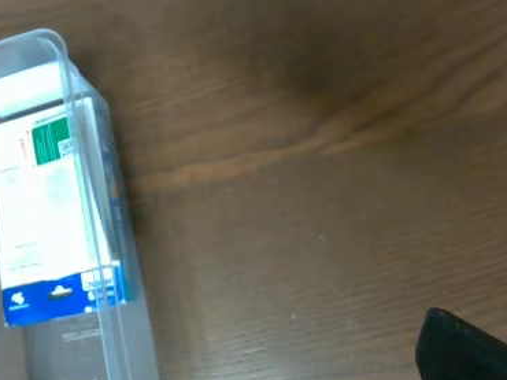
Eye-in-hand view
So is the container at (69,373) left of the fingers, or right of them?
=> Left
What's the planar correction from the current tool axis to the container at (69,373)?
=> Left 10.6 centimeters, then down 22.3 centimeters
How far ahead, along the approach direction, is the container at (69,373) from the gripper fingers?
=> 19.0 centimeters
